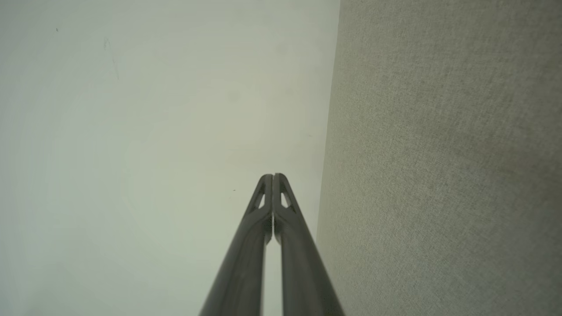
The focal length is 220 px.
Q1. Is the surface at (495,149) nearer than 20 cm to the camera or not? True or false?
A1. true

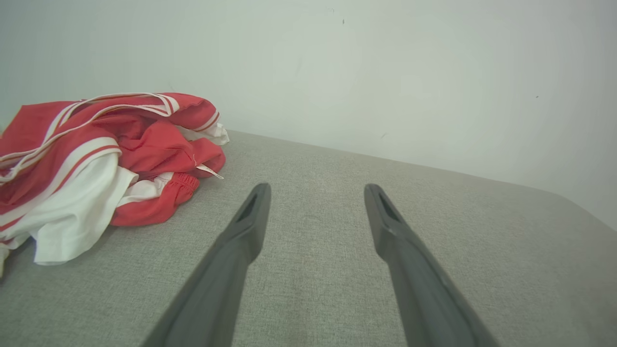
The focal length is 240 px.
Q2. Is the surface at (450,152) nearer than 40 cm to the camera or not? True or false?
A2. false

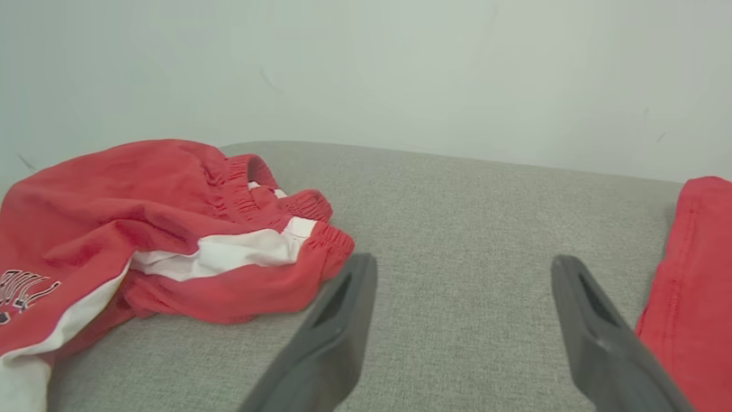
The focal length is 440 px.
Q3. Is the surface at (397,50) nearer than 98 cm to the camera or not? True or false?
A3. true

